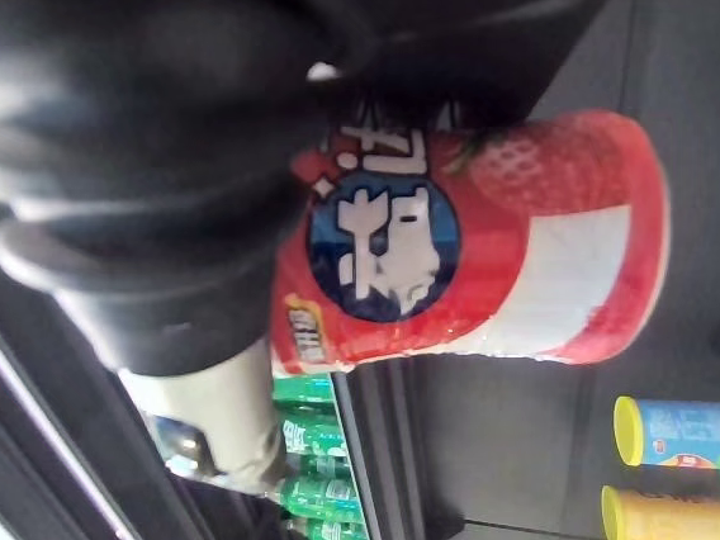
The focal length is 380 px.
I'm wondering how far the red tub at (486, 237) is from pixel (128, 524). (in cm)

roughly 64.3 cm

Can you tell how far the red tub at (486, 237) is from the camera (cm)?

7.7 cm from the camera.

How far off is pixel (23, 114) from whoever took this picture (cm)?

It's roughly 4.0 cm from the lens.

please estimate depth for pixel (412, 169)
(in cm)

About 7.8 cm from the camera.

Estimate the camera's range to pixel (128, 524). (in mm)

Roughly 491 mm from the viewpoint.

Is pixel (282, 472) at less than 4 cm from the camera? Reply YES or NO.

NO

